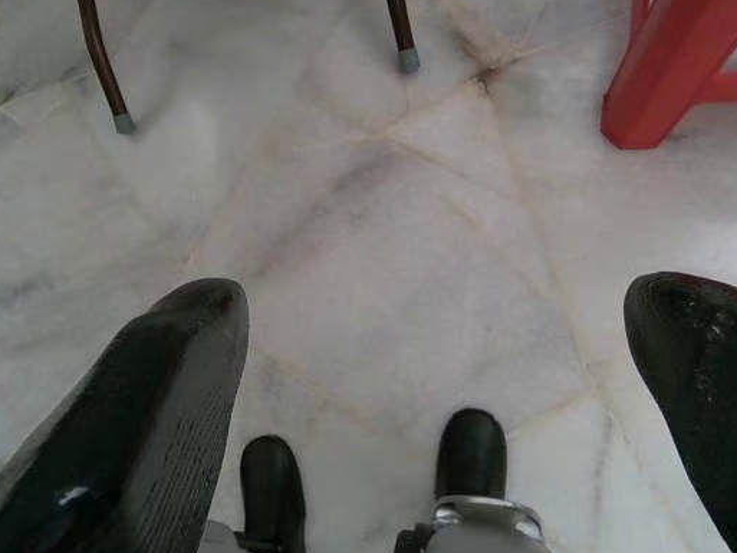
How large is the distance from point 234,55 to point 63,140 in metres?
0.29

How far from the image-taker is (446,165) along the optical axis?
677mm

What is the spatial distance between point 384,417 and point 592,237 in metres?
0.30

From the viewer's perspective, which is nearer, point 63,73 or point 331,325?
point 331,325

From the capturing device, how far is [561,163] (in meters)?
0.65

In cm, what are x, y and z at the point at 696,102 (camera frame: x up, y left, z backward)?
(16.4, -30.9, -54.2)

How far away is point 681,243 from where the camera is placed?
618 mm

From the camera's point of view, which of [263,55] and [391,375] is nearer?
[391,375]

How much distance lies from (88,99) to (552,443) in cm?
77.5

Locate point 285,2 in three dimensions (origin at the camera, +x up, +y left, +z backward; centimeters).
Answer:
(37.7, 11.5, -77.8)

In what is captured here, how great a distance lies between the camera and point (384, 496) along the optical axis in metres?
0.64

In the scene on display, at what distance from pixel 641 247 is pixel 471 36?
31.8cm

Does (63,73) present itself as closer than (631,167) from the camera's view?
No

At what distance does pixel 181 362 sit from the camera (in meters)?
0.07

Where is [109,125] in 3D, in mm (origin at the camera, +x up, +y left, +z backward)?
(215, 370, -810)

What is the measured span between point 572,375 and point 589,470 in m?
0.10

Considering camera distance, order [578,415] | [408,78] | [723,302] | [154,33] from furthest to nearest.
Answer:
[154,33] > [408,78] > [578,415] > [723,302]

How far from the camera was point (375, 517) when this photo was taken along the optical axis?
2.114ft

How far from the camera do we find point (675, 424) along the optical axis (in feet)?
0.29

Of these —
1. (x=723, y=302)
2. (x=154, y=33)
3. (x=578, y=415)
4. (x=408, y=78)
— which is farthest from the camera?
(x=154, y=33)

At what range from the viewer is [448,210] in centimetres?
66.8

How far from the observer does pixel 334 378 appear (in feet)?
2.19

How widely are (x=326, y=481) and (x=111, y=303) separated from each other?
365 mm
